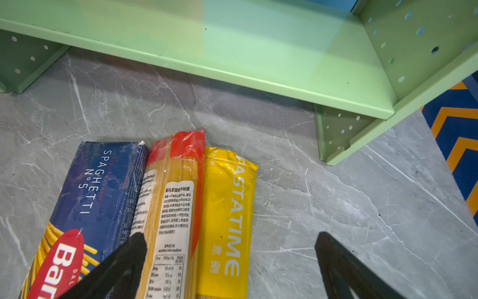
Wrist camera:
[INFO] the yellow-ended bag at (x=227, y=207) forward separation from fingertips along the approach axis (centimetres): 7.9
[INFO] the navy Barilla box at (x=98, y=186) left-right relation to gripper: left
[INFO] fingertip-to-yellow-ended bag at (x=227, y=207) lateral offset (centimetres): left by 0.4
[INFO] the red-ended bag at (x=175, y=181) forward offset from the gripper tips along the approach axis (centimetres): 8.6
[INFO] hand lateral shift for the red-ended bag at (x=175, y=181) (centimetres): left by 6.0
[INFO] the navy Barilla box distance along gripper axis (centimetres): 8.0
